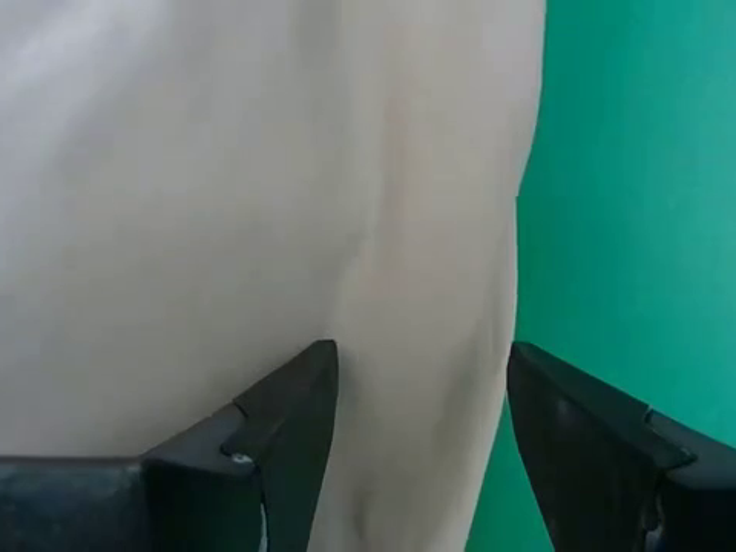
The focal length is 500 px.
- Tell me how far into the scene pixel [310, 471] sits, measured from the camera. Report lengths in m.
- About 0.082 metres
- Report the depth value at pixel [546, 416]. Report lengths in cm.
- About 8.5 centimetres
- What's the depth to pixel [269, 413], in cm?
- About 7.1 centimetres
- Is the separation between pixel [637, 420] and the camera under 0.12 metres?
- Yes
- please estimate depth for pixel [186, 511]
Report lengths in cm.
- About 4.1 centimetres
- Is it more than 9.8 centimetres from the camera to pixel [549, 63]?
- Yes
